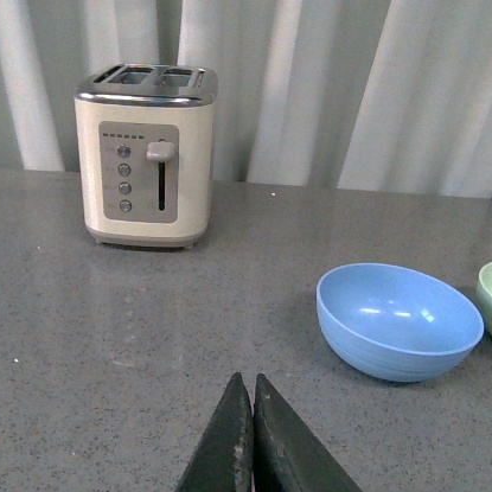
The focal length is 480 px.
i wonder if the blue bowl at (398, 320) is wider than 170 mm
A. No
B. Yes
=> A
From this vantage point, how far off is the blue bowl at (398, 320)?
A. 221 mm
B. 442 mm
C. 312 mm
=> B
